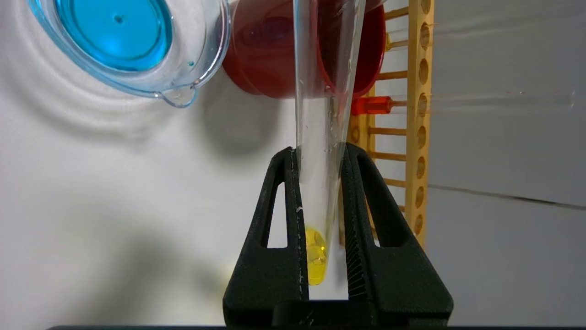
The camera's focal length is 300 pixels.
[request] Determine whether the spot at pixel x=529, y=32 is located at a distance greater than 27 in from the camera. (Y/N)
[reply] N.
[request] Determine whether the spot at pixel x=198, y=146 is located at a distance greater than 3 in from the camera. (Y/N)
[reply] Y.
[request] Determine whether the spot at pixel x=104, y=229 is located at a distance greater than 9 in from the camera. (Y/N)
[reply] N.
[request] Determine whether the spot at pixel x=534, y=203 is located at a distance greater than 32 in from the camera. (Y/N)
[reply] N.
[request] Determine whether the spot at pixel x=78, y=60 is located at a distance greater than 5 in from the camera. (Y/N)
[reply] Y.
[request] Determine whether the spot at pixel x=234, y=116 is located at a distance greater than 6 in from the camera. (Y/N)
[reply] Y.
